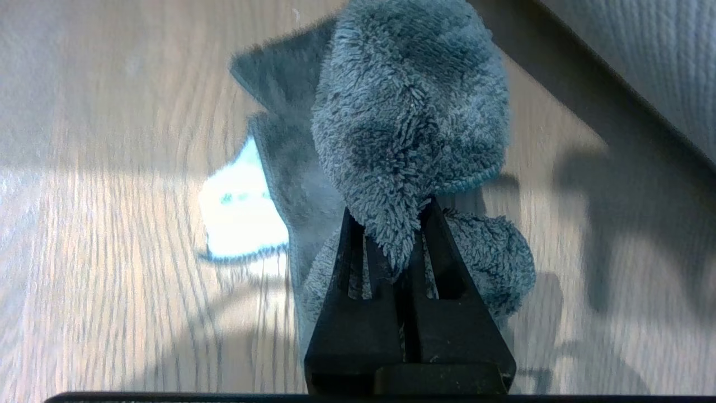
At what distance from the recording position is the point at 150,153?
0.23m

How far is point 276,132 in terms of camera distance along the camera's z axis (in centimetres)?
18.8

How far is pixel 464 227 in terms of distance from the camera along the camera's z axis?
0.12 m

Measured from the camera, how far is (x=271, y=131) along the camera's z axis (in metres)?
0.19

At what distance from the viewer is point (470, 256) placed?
12.1 cm

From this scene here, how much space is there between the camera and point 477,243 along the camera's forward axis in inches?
4.82

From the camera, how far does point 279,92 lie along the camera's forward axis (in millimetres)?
199
